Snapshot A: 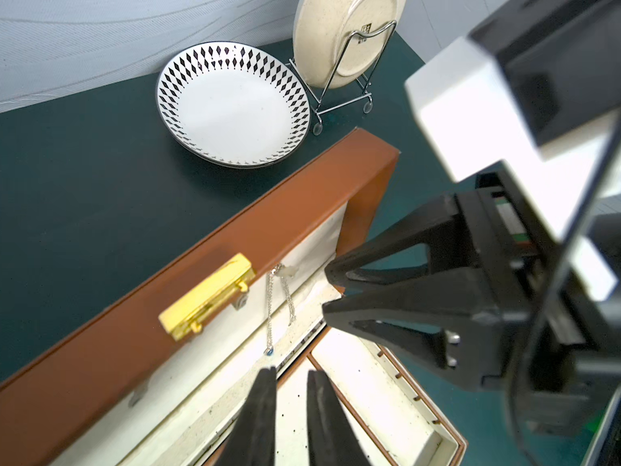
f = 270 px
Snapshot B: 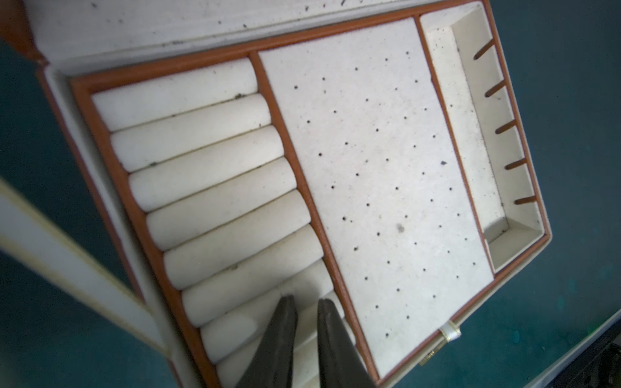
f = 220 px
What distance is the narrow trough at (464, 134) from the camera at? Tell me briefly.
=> 14.6 cm.
